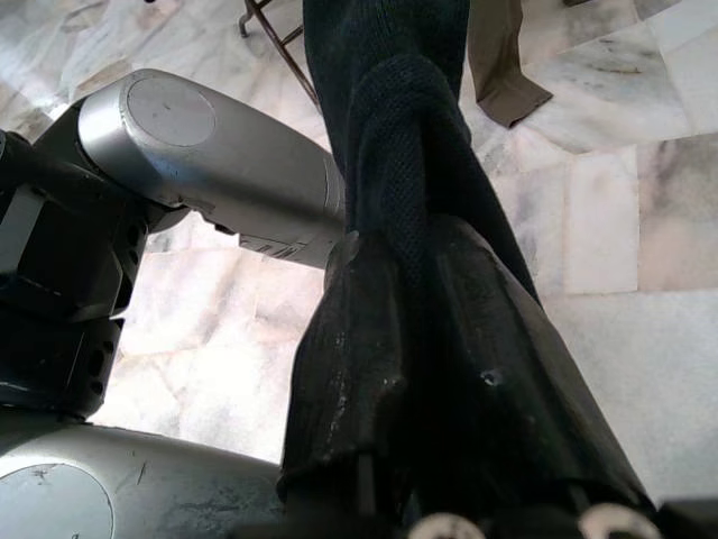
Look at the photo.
In this image, the depth of point (668, 158) is roughly 32.2 in.
In this image, the depth of point (603, 32) is roughly 38.5 in.
In this image, the depth of point (174, 382) is roughly 37.4 in.
In this image, the depth of point (247, 200) is roughly 11.4 in.
In this image, the depth of point (433, 134) is roughly 3.4 in.
In this image, the depth of point (182, 326) is roughly 39.8 in.
The actual distance between point (58, 157) and point (182, 326) is close to 32.3 in.
The distance between the lens and point (58, 157) is 9.8 in.
